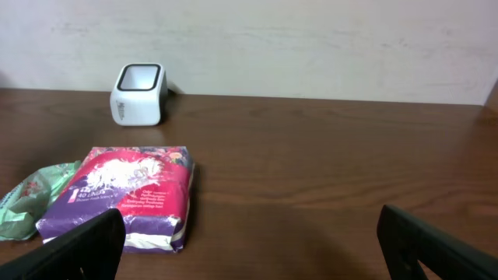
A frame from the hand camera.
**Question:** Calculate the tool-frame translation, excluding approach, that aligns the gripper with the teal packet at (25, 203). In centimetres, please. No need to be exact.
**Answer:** left 22 cm, then down 9 cm

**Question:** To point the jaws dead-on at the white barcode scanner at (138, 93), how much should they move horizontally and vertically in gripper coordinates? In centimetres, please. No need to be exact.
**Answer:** left 20 cm, then down 4 cm

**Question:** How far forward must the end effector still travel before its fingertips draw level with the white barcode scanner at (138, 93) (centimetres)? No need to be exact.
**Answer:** 37 cm

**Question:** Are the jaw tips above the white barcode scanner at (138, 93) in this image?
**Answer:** no

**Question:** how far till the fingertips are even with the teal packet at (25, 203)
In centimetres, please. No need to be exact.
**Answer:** 13 cm

